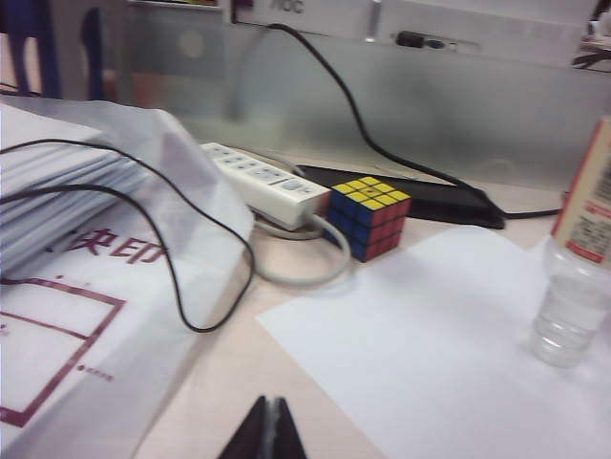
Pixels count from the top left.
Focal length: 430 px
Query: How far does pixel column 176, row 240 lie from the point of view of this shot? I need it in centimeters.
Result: 36.0 cm
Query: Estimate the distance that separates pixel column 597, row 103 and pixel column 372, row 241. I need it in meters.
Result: 0.391 m
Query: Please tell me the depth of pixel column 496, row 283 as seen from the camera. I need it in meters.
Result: 0.410 m
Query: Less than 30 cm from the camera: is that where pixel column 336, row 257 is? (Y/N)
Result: N
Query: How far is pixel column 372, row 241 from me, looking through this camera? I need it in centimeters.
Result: 40.9 cm
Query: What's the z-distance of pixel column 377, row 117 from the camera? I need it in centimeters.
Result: 60.6 cm
